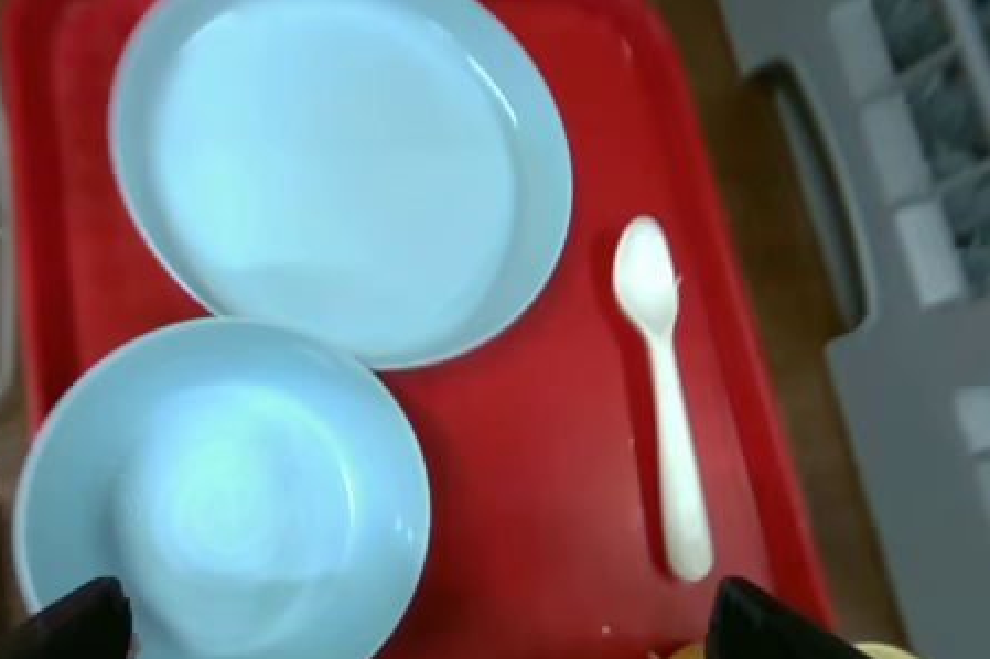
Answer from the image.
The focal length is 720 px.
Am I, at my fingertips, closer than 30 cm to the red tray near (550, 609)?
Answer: yes
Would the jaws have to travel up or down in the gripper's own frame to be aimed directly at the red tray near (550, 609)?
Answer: down
